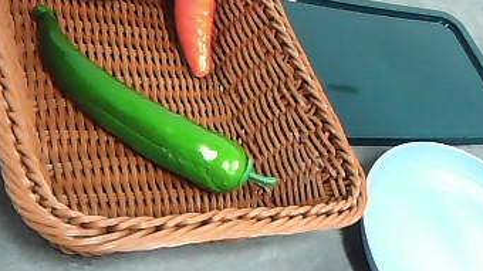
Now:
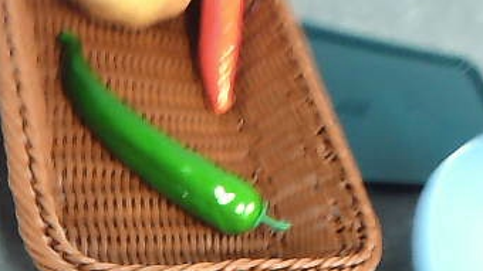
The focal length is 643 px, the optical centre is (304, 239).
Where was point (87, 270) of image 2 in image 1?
[76, 223]
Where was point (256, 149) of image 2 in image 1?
[238, 110]
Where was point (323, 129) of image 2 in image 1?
[302, 84]
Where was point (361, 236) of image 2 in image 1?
[347, 183]
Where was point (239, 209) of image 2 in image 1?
[224, 165]
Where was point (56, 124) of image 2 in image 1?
[37, 96]
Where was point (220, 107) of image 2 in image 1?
[199, 70]
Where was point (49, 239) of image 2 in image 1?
[36, 196]
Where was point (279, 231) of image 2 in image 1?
[266, 187]
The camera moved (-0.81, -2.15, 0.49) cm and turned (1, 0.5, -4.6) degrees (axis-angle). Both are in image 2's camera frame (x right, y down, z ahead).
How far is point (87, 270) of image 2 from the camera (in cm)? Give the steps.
Match in image 1: (76, 223)
Lens distortion: small
Without the rotation = (76, 223) rotated by (-1, -0.5, 4.6) degrees = (71, 216)
Disparity in y = 216 − 270 = -54 px
Pixels from centre = 216 − 239 = -23 px
Depth = (focal length × move down − pixels from centre × move ahead) / disparity = (643 × (-2.15) − (-23) × 0.49) / (-54) = (-1382.45 − (-11.27)) / (-54) = -1371.18 / (-54) = 25.4 cm
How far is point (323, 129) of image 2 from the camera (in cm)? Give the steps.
Match in image 1: (302, 84)
Lens distortion: small
Without the rotation = (302, 84) rotated by (-1, -0.5, 4.6) degrees = (308, 96)
Disparity in y = 96 − 129 = -33 px
Pixels from centre = 96 − 239 = -143 px
Depth = (focal length × move down − pixels from centre × move ahead) / disparity = (643 × (-2.15) − (-143) × 0.49) / (-33) = (-1382.45 − (-70.07)) / (-33) = -1312.38 / (-33) = 39.8 cm
